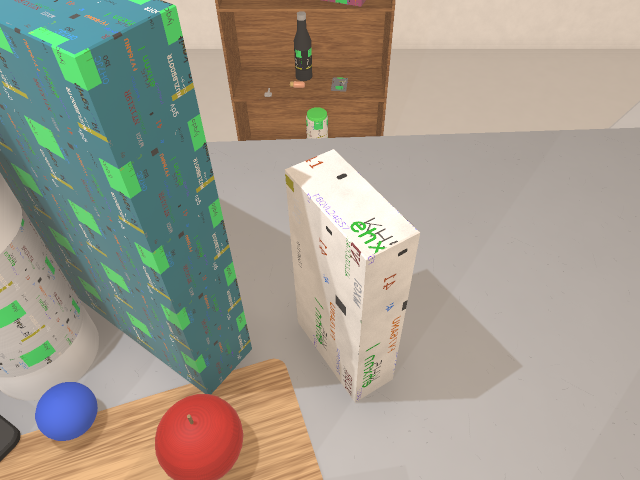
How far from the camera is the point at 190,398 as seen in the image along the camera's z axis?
373 millimetres

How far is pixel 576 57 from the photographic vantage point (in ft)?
8.40

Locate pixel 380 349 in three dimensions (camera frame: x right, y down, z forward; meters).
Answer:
(0.044, 0.079, 0.379)

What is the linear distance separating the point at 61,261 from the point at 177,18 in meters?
0.28

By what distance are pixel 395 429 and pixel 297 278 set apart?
140 mm

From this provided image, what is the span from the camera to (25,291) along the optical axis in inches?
14.06

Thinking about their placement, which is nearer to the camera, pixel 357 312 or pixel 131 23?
pixel 131 23

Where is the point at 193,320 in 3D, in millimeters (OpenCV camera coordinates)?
(-86, 55, 356)

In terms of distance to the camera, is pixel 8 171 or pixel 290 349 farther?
pixel 290 349

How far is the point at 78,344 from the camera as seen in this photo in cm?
42.6

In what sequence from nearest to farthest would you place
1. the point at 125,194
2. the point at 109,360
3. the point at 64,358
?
1. the point at 125,194
2. the point at 64,358
3. the point at 109,360

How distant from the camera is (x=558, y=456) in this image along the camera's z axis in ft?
1.29

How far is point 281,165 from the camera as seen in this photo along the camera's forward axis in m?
0.62

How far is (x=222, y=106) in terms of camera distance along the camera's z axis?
2.33 meters

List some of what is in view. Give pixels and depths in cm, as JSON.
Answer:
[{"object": "ball", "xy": [66, 411], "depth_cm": 38.0}]

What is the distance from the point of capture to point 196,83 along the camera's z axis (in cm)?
246.0

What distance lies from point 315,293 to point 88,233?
0.531 feet

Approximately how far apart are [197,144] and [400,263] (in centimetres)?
13.4
